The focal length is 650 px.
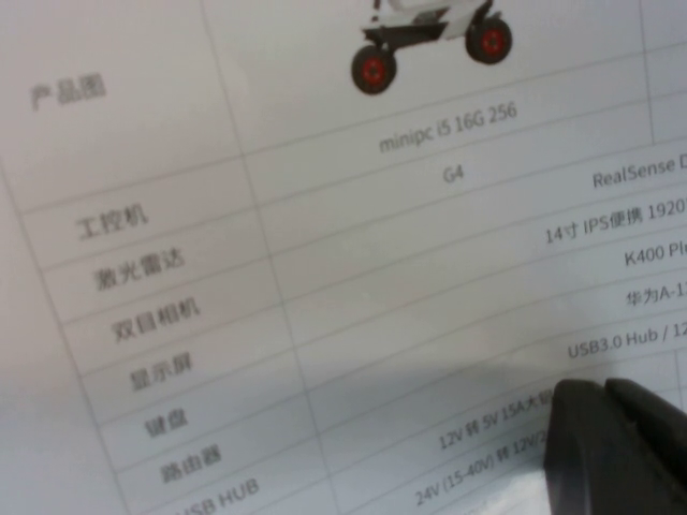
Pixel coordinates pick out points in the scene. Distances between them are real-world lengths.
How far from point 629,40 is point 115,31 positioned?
0.084 meters

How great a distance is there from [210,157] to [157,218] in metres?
0.012

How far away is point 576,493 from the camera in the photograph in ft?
0.314

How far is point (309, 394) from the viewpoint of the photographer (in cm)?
10.7

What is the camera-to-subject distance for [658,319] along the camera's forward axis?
4.90 inches

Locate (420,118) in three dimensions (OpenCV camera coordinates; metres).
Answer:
(0.013, -0.024, 0.105)

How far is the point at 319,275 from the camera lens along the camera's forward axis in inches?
4.09

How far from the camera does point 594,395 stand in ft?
0.339

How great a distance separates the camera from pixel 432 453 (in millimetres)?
118

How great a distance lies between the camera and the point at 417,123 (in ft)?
0.343

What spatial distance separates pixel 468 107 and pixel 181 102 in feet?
0.150

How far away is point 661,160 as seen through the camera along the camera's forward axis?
11.8 centimetres

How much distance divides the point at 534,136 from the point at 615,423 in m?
0.048

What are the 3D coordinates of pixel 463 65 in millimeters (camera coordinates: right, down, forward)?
(20, -33, 106)

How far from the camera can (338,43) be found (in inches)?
3.93

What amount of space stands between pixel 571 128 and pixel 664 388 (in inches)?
2.09

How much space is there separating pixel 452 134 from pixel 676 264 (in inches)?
2.05

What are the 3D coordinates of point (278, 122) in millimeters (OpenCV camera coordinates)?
(-9, -22, 98)
